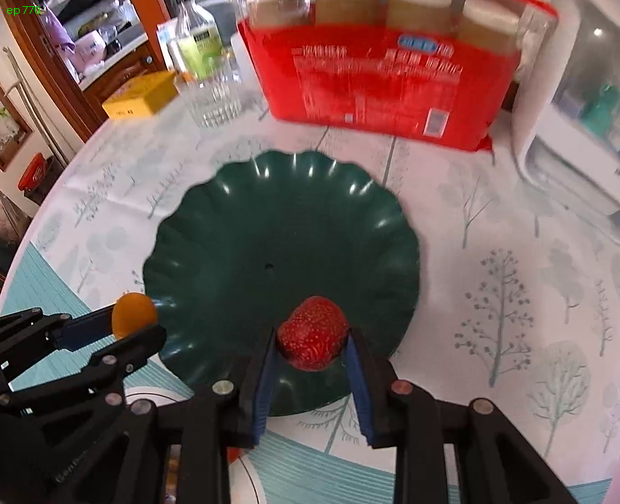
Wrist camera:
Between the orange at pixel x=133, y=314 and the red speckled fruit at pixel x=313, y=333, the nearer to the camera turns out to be the red speckled fruit.
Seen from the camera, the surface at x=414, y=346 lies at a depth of 19.8 cm.
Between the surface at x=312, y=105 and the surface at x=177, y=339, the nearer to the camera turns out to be the surface at x=177, y=339.
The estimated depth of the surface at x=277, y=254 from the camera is 24.0 cm.
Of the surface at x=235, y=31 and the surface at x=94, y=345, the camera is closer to the surface at x=94, y=345.
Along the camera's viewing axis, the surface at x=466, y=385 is 17.6 cm out.
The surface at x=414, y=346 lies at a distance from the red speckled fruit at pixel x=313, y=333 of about 12.7 cm.
